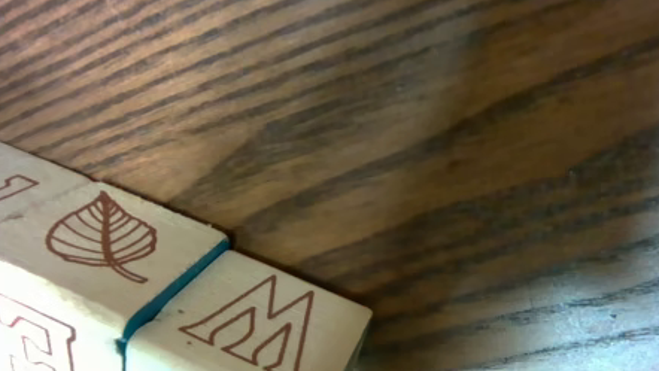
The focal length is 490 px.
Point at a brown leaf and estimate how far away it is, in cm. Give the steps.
Pixel: (99, 237)
Edges: (63, 219), (155, 247)
Span in the image = √((155 − 63)² + (247 − 219)²) = 96 px
True span ≈ 1.7 cm
Distance = focal length × true span / span in the image = 490 × 1.7 / 96 = 8.7 cm
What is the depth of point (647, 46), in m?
0.061
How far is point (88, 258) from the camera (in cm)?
7.7
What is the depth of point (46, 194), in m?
0.088
